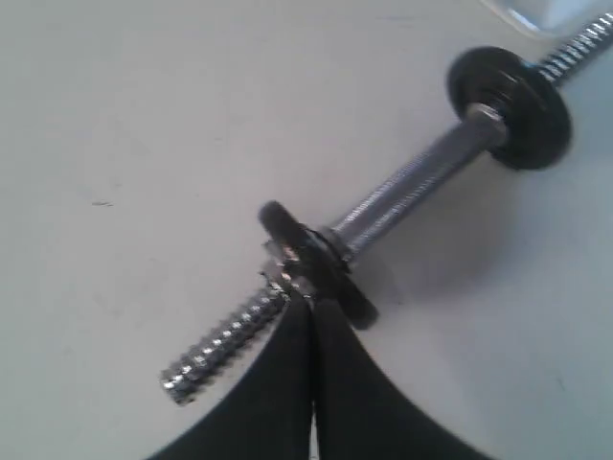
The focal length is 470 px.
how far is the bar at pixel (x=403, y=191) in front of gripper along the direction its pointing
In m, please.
Roughly 0.152 meters ahead of the tips.
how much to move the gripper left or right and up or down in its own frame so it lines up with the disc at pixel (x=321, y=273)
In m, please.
Move the gripper 0.006 meters to the right and 0.035 meters down.
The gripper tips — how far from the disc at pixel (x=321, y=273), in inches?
I'd put it at 4.1 inches.
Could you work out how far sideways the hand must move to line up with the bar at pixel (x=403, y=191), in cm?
5.4 centimeters to the right, more or less.
